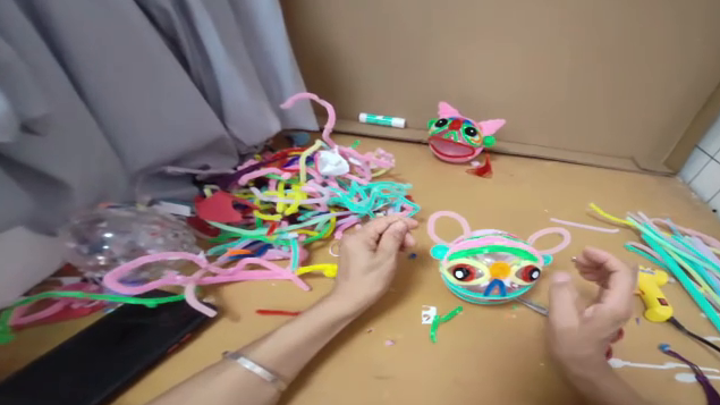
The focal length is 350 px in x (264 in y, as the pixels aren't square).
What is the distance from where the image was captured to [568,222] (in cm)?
50.6

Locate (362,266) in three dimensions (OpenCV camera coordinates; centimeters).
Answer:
(0.2, 7.7, 32.9)

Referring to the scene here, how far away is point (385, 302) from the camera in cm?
37.9

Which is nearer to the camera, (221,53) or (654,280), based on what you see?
(654,280)

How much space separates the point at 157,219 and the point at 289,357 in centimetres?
23.2

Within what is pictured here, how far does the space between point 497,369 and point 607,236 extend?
352 mm

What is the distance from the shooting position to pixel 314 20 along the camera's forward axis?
2.861 ft

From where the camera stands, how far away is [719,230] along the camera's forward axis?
469mm

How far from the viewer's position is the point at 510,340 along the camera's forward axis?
312 mm

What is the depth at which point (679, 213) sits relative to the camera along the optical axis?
1.719ft

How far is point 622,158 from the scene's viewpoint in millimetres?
716

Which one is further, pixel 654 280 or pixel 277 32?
pixel 277 32

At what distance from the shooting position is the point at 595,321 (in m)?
0.214

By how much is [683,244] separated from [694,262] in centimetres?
4.6

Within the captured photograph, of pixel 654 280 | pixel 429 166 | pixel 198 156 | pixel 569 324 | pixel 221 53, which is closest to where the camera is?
pixel 569 324

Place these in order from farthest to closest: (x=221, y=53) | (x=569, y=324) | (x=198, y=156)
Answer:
(x=198, y=156), (x=221, y=53), (x=569, y=324)

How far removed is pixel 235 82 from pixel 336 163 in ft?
0.557

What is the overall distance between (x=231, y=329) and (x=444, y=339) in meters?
0.209

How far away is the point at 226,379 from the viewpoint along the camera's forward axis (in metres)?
0.264

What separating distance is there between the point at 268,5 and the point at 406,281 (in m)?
0.526

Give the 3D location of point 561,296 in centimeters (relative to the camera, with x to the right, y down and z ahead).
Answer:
(15.2, 9.3, 23.4)

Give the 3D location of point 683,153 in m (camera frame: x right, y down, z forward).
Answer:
(0.714, -0.165, 0.676)

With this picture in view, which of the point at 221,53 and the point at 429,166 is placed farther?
the point at 429,166
